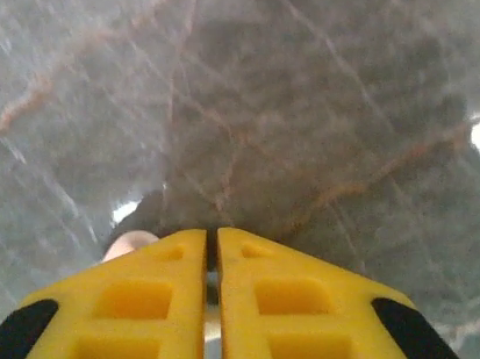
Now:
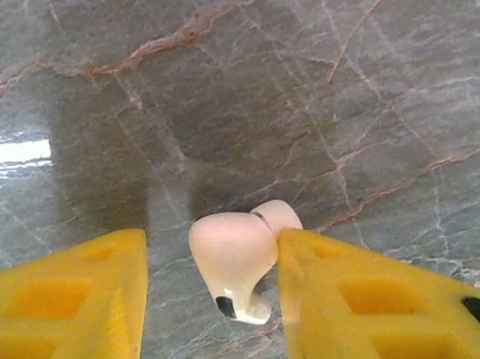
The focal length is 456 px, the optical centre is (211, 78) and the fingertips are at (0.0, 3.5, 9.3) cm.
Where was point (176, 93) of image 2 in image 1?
[45, 146]
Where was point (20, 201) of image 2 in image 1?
out of view
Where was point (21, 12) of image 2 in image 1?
out of view
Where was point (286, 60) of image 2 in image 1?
[123, 106]
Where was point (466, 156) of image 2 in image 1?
[363, 186]
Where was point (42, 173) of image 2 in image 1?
out of view
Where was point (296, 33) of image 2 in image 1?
[122, 79]
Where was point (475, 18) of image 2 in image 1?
[299, 31]
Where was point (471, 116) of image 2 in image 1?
[347, 140]
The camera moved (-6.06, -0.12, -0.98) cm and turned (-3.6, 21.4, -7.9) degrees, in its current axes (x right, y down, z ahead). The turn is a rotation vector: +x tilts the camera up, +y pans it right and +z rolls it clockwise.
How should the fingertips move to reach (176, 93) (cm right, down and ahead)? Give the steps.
Same point in image 1: (45, 146)
Lens distortion: small
Without the rotation = (45, 146) rotated by (3.6, -21.4, 7.9) degrees = (-197, 87)
Parallax in x = -197 - 176 = -373 px
Pixels from centre = -197 - 211 = -408 px
Depth = (focal length × move right - pixels from centre × move ahead) / parallax = (456 × (-6.06) - (-408) × (-0.98)) / (-373) = (-2763.36 - 399.84) / (-373) = -3163.2 / (-373) = 8.5 cm
Right of the camera = (x - centre x) × depth / focal length = (176 - 211) × 8.5 / 456 = -0.7 cm
Down from the camera = (y - centre y) × depth / focal length = (93 - 78) × 8.5 / 456 = 0.3 cm
Offset = (right, down, depth) - fingertips = (-0.7, 0.3, 8.5) - (0.0, 3.5, 9.3) = (-0.7, -3.2, -0.8) cm
Between the fingers? no
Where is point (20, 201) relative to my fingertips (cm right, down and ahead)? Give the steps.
Same point in image 1: out of view, so can't triangulate
Estimated depth ≈ 9.2 cm
Right of the camera = (x - centre x) × depth / focal length = (20 - 211) × 9.2 / 456 = -3.9 cm
Down from the camera = (y - centre y) × depth / focal length = (201 - 78) × 9.2 / 456 = 2.5 cm
Offset = (right, down, depth) - fingertips = (-3.9, 2.5, 9.2) - (0.0, 3.5, 9.3) = (-3.9, -1.0, -0.1) cm
Between the fingers? maybe
